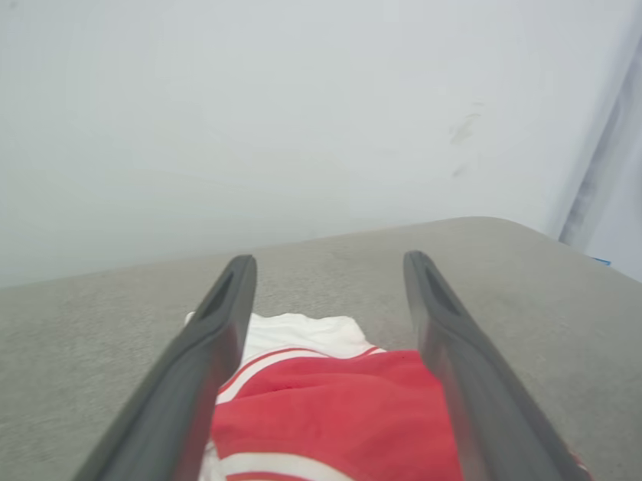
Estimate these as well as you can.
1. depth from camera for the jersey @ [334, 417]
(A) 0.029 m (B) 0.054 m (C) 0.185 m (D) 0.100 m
C
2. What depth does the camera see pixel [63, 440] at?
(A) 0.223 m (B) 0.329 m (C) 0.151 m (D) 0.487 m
A
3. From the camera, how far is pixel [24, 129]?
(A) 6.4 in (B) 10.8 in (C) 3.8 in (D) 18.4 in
D
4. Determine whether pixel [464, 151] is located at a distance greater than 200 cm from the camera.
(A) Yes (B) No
B
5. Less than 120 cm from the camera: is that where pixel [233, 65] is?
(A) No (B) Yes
B
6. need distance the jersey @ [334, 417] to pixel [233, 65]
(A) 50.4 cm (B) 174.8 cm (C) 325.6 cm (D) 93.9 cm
A
